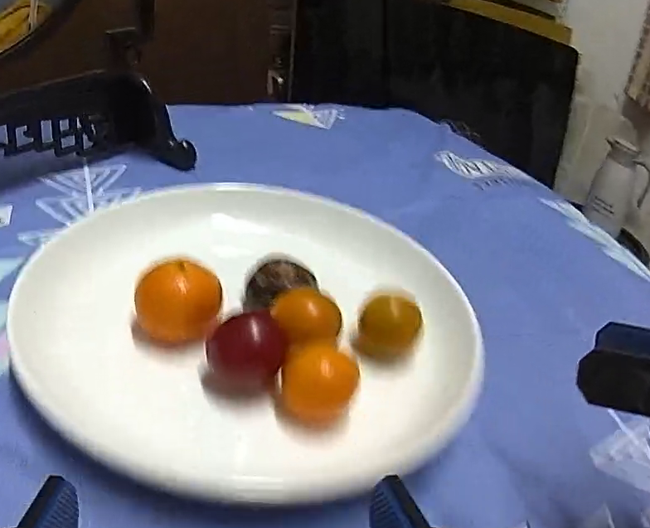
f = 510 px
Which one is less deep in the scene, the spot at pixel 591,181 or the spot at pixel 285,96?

That's the spot at pixel 285,96.

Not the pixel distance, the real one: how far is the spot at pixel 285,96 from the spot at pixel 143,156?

That's roughly 79.7 cm.

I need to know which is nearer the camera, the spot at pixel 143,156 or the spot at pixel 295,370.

Should be the spot at pixel 295,370.

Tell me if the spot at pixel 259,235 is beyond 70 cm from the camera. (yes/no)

No

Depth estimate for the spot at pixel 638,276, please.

I'd estimate 46.3 cm.

